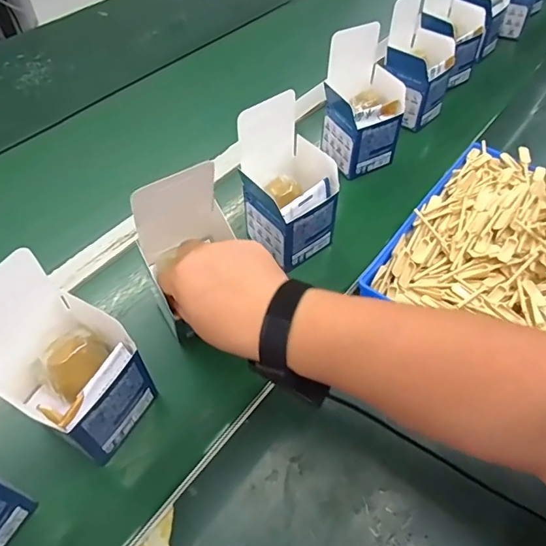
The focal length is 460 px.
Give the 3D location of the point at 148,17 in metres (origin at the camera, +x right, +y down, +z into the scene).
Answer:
(-0.278, -0.574, 0.989)

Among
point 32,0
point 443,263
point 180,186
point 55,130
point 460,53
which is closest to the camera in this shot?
point 180,186

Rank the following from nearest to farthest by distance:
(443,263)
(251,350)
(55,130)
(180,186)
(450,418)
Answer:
(450,418)
(251,350)
(180,186)
(443,263)
(55,130)

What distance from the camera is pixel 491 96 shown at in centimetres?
80.9

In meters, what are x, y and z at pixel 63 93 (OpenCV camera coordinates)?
(-0.370, -0.320, 0.796)

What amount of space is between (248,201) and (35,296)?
247 mm

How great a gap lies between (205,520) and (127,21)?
99.3 centimetres

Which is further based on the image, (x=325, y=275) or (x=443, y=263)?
(x=325, y=275)

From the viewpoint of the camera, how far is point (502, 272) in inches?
20.35

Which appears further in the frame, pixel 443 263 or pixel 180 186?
pixel 443 263

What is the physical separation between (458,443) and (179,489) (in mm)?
243

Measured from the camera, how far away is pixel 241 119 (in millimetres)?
461

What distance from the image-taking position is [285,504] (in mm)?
417

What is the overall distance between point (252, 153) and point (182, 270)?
0.188m

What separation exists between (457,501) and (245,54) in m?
1.209

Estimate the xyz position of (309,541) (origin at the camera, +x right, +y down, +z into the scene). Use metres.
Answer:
(0.031, 0.223, 0.401)

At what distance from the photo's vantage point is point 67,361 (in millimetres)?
400

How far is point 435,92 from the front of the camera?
697 mm

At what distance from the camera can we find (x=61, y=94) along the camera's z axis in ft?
2.602

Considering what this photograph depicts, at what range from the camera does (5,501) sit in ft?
1.247

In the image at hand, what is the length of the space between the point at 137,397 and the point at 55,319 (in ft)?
0.337

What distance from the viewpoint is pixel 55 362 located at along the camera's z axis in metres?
0.396

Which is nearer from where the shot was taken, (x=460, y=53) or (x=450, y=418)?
(x=450, y=418)
